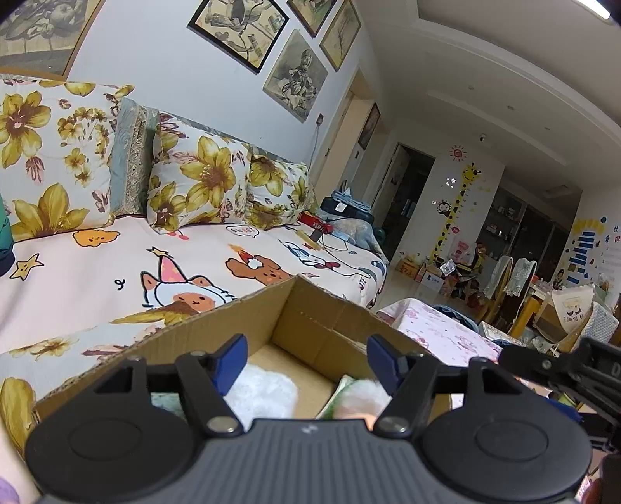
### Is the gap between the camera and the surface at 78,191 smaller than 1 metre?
Yes

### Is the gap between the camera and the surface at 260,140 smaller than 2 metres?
Yes

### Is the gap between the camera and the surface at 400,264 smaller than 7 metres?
Yes

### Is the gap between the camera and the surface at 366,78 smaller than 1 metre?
No

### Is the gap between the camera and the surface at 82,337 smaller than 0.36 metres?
Yes

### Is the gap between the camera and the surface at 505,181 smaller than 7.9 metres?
Yes

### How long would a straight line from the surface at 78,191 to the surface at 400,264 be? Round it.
I'd say 3.7 metres.

